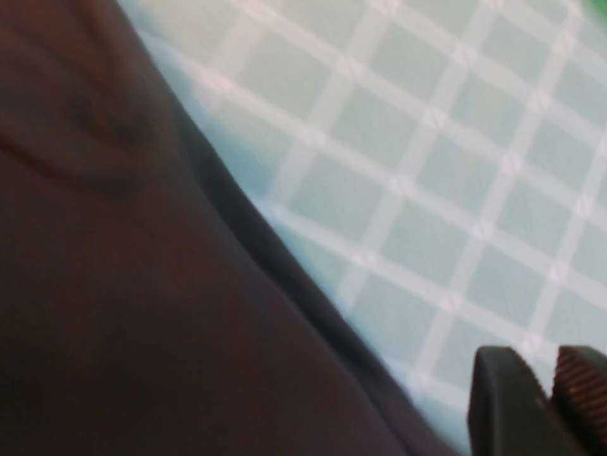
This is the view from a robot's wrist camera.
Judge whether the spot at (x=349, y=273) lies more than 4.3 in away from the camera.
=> yes
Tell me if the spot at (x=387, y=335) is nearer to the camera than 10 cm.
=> no
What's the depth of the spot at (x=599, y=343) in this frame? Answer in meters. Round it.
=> 0.28 m
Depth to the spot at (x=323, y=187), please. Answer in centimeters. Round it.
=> 25 cm
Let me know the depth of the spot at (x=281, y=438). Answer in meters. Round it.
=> 0.23 m
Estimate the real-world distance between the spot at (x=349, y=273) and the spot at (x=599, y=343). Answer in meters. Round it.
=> 0.14 m
